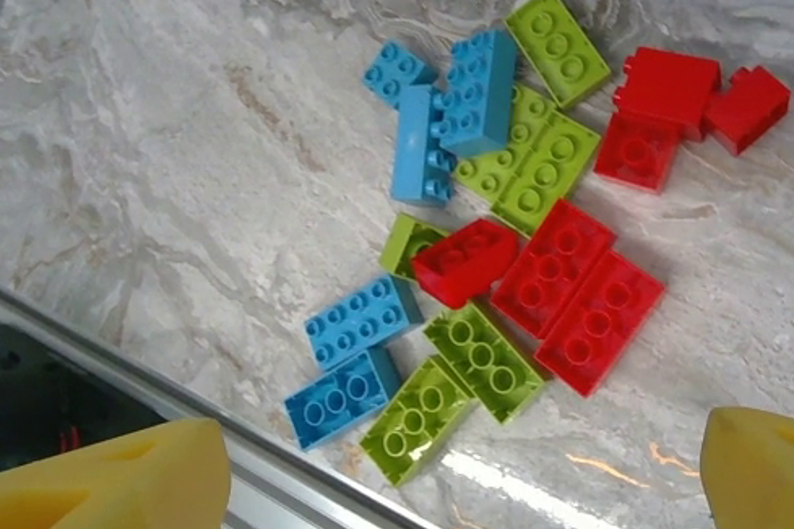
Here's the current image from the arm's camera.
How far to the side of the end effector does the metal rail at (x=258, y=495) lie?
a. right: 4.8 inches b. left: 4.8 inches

b

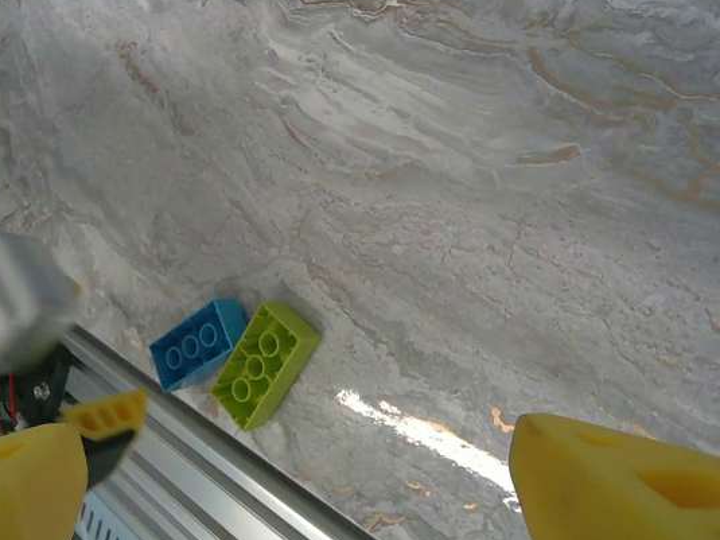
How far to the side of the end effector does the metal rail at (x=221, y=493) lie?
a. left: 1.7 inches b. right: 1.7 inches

a

